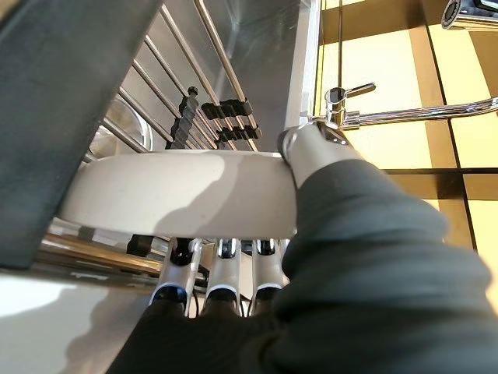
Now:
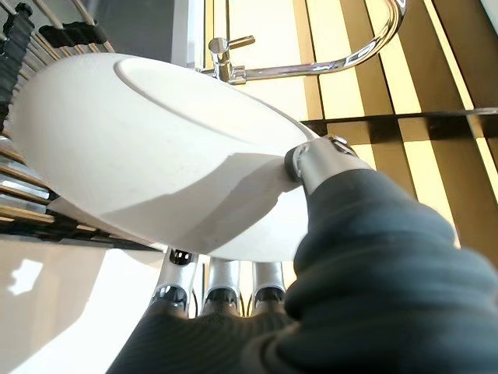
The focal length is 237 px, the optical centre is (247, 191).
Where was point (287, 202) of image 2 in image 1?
out of view
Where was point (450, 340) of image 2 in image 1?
on the gripper
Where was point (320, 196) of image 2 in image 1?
on the gripper
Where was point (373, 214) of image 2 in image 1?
on the gripper
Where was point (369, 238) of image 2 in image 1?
on the gripper
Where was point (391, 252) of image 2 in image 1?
on the gripper
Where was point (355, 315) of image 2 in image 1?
on the gripper
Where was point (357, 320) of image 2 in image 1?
on the gripper
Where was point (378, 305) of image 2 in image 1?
on the gripper
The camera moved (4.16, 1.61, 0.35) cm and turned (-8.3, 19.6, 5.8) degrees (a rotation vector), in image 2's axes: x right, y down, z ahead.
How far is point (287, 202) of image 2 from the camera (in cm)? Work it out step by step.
Match in image 1: out of view, so can't triangulate
Estimated depth: about 10.0 cm
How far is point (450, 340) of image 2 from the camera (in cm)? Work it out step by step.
Match in image 1: it moves with the camera, so can't triangulate
Estimated depth: about 3.4 cm
